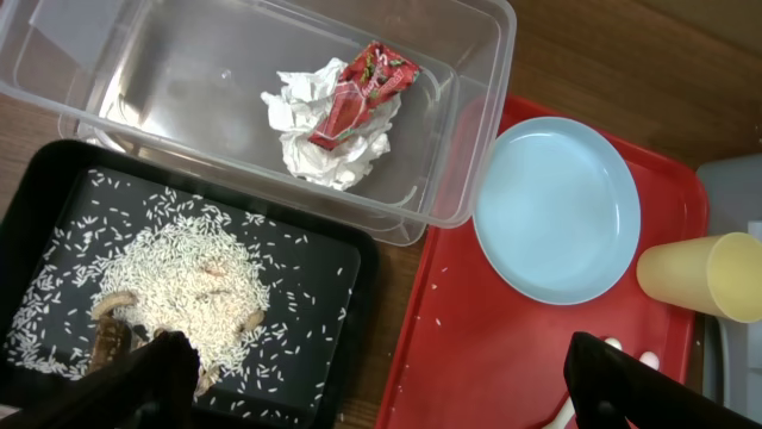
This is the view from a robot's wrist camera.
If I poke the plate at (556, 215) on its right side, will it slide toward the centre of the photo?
yes
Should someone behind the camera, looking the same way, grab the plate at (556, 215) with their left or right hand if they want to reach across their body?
left
